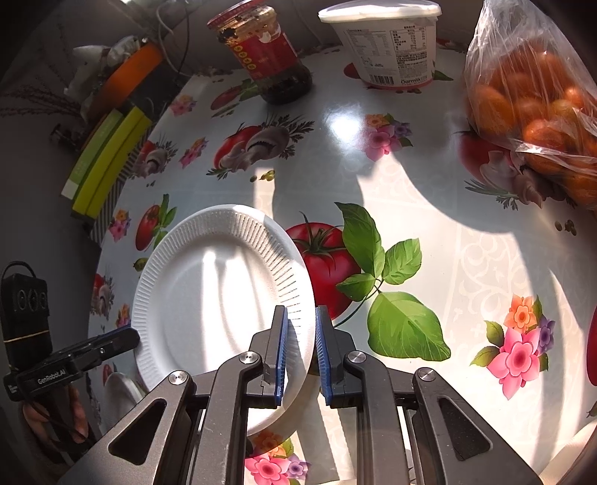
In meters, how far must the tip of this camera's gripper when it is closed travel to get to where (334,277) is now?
0.030

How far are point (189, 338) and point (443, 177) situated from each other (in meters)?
0.217

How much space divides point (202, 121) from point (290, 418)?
0.409 m

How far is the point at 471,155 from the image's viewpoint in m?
0.118

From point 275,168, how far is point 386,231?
0.111 m

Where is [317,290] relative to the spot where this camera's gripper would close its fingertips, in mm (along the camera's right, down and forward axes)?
(11, -14, 6)

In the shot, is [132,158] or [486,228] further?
[132,158]

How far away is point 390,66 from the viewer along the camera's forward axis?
0.468ft

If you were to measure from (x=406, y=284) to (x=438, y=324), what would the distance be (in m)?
0.029

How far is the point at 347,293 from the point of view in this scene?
127 millimetres

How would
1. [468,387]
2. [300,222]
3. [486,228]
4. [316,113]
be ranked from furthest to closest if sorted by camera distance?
[316,113]
[300,222]
[486,228]
[468,387]

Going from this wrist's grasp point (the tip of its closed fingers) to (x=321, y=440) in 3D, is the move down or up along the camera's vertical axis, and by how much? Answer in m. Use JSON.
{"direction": "down", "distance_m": 0.073}

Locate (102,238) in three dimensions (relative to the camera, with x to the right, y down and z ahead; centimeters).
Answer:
(-44.6, -3.3, 38.0)

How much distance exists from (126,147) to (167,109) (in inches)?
6.28

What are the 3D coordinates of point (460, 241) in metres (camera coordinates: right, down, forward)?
(0.093, -0.007, 0.107)

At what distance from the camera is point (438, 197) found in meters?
0.121

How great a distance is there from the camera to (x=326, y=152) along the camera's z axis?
0.171 metres

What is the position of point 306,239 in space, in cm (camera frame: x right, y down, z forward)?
(0.6, -0.9, 15.1)

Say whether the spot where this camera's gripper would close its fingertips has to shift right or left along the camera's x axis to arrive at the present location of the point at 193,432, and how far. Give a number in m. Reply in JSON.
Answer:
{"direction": "left", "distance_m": 0.036}

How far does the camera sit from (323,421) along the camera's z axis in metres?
0.105

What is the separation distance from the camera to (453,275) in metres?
0.104

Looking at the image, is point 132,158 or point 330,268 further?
point 132,158

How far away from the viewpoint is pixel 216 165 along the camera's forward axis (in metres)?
0.233

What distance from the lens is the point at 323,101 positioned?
200 mm

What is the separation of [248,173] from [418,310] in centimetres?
17.8

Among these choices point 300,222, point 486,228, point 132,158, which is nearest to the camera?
point 486,228
